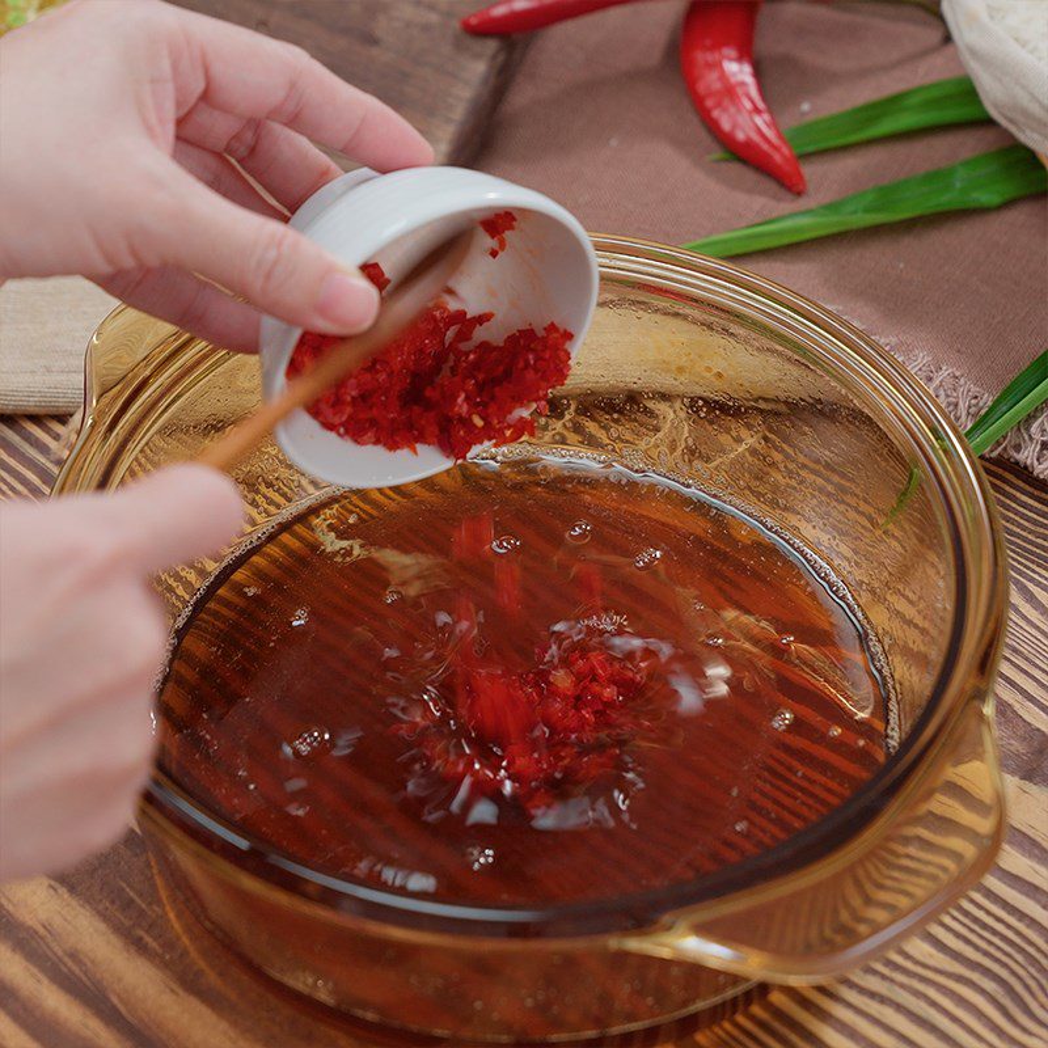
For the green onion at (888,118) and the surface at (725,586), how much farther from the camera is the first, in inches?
5.5 inches.
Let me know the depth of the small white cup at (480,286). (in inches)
19.6 inches.
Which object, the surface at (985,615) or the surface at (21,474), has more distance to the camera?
The surface at (21,474).
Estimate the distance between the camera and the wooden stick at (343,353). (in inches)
17.9 inches.
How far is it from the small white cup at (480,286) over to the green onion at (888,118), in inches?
9.3 inches.
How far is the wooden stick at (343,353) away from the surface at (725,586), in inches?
5.4 inches.
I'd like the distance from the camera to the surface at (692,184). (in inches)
26.4 inches.
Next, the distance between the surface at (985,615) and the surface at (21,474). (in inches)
11.0 inches.
